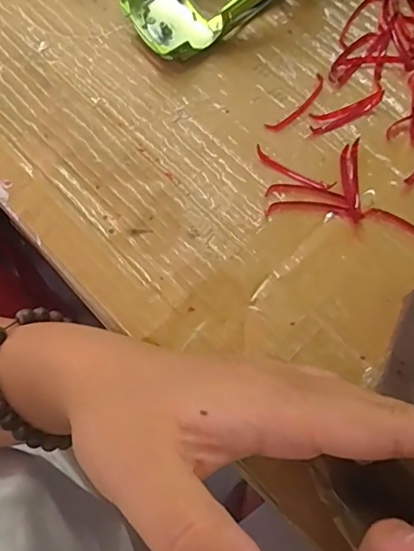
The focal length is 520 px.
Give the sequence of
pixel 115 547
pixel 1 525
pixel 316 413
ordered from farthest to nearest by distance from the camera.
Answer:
pixel 115 547 → pixel 1 525 → pixel 316 413

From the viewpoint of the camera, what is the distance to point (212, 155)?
0.273 m

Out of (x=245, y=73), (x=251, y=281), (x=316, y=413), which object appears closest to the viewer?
(x=316, y=413)

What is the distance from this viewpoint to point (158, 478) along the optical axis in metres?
0.146

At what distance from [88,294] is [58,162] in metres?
0.074

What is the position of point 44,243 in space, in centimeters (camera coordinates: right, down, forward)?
(-8.2, -1.6, 26.4)

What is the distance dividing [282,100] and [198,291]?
118 millimetres

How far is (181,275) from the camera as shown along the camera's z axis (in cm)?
25.5

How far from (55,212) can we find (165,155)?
0.211 ft

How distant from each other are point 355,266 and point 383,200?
3.9 centimetres

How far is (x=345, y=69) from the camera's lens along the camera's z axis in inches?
11.21

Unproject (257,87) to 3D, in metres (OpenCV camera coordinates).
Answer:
(0.028, -0.105, 0.284)

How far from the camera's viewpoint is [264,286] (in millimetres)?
250

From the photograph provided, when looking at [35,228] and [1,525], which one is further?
[35,228]

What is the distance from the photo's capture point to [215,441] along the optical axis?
0.535 feet

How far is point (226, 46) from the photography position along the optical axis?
0.298m

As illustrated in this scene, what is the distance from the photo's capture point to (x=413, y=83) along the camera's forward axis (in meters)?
0.281

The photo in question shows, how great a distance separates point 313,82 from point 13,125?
0.168 meters

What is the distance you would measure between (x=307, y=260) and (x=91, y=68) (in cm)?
16.5

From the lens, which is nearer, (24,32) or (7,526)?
(7,526)

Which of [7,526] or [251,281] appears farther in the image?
[251,281]

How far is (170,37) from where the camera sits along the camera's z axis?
29.6 centimetres

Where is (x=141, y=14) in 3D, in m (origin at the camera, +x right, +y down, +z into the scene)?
(-0.038, -0.151, 0.295)
